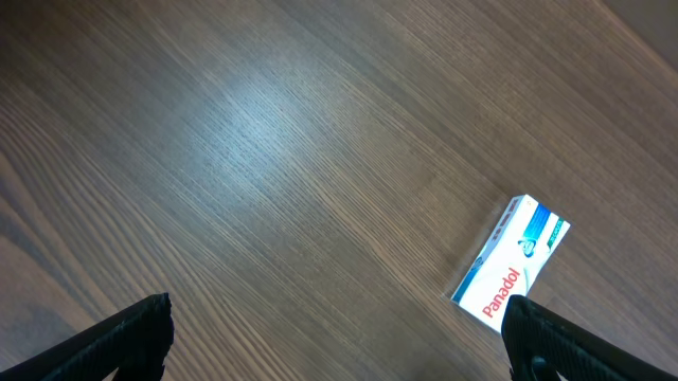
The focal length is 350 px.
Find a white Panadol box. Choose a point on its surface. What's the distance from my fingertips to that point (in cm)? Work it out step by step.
Where the fingertips would meet: at (335, 312), depth ≈ 9.5 cm
White Panadol box: at (528, 233), depth ≈ 30.9 cm
Ahead = object depth - fingertip depth = 30.9 - 9.5 = 21.4 cm
Right of the fingertips ≈ 17.1 cm
Down from the fingertips ≈ 0.5 cm
Total distance = sqrt(ahead^2 + right^2 + down^2) = sqrt(21.4^2 + 17.1^2 + 0.5^2) = 27.4 cm
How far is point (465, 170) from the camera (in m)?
0.342
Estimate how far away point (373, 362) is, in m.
0.309
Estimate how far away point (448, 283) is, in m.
0.325
